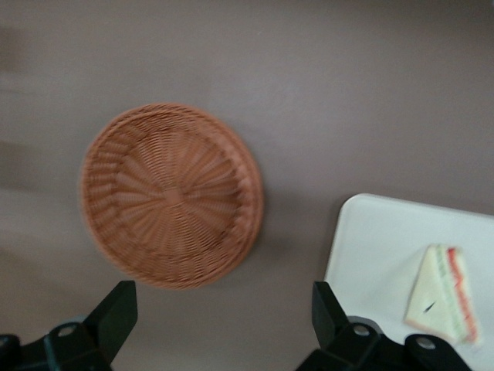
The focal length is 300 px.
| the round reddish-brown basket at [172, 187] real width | 28.9 cm. |
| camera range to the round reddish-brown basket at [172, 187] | 50.3 cm. |
